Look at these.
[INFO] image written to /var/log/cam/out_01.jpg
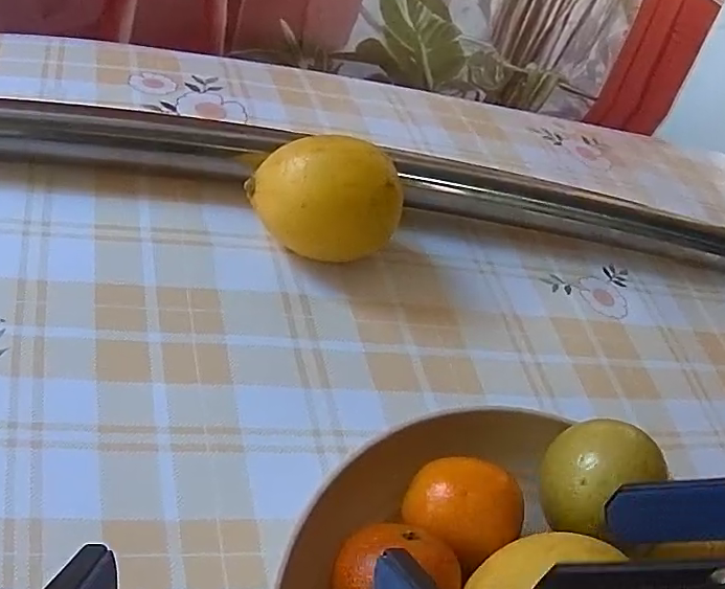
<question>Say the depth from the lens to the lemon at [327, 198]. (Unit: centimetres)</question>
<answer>31.1 centimetres</answer>
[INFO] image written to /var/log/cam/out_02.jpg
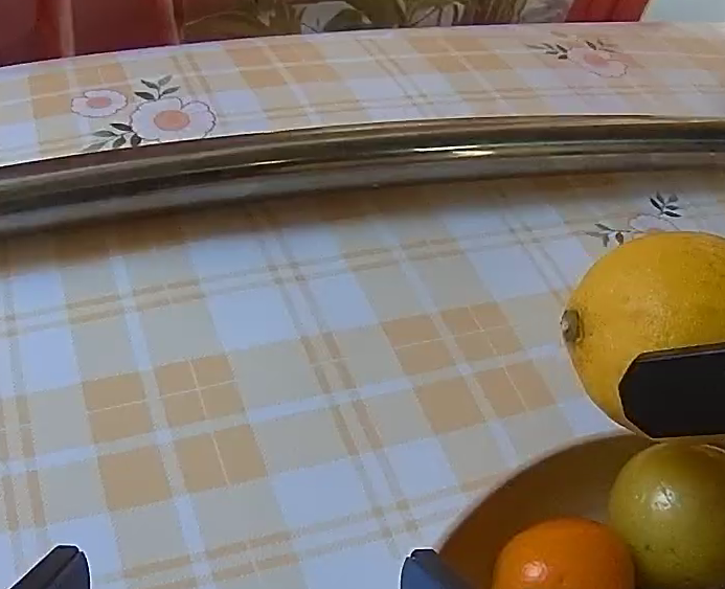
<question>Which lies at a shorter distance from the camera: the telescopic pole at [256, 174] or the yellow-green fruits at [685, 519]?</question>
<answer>the yellow-green fruits</answer>
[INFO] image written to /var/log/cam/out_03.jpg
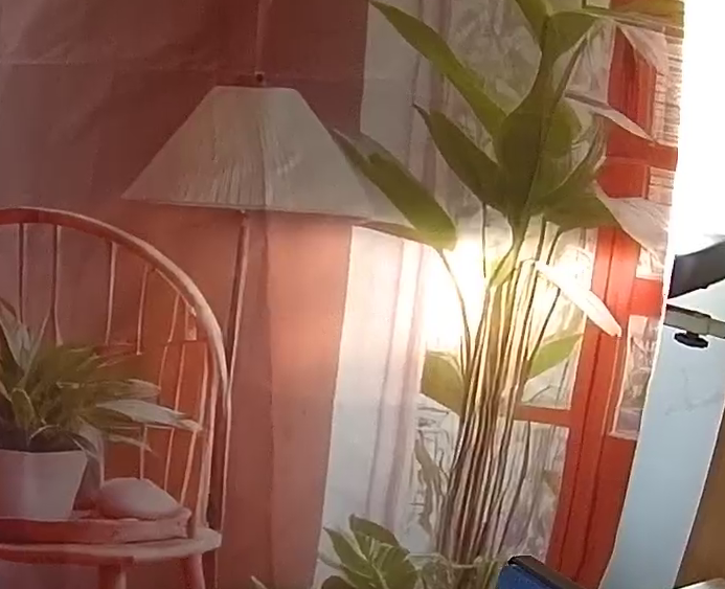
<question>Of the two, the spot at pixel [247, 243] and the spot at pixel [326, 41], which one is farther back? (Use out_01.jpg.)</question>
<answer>the spot at pixel [326, 41]</answer>
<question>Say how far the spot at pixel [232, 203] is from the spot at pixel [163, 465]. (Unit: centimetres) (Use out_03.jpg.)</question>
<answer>28.5 centimetres</answer>
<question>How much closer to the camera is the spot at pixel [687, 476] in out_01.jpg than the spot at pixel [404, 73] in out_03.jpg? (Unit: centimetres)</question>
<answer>43.6 centimetres</answer>
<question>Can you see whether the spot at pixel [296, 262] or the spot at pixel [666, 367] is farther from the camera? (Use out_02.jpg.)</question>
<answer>the spot at pixel [296, 262]</answer>
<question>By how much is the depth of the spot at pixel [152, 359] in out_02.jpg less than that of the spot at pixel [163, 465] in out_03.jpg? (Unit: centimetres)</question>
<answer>54.0 centimetres</answer>
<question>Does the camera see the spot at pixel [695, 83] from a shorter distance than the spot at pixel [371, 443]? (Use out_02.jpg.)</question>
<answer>nope</answer>
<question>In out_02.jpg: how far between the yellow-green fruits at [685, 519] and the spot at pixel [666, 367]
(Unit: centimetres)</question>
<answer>6.0 centimetres</answer>
